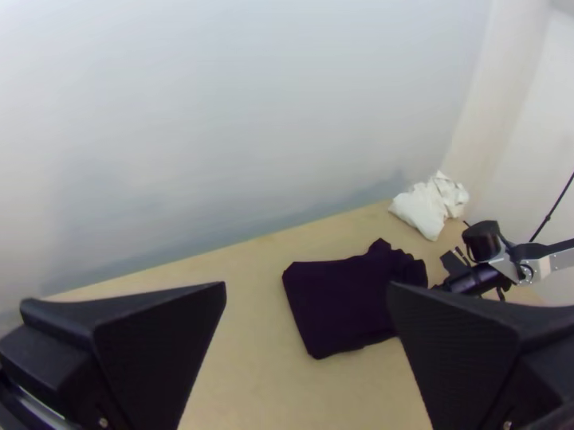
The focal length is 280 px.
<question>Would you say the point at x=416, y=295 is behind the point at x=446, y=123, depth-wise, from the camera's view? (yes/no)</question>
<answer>No.</answer>
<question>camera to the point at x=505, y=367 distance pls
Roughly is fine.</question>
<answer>4 centimeters.</answer>
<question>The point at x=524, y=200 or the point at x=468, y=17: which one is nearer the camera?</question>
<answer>The point at x=468, y=17.</answer>
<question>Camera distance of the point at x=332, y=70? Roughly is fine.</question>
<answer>58 centimeters.</answer>
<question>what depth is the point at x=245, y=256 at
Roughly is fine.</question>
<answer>59 centimeters.</answer>
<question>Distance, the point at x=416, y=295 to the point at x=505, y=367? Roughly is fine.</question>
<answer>4 centimeters.</answer>
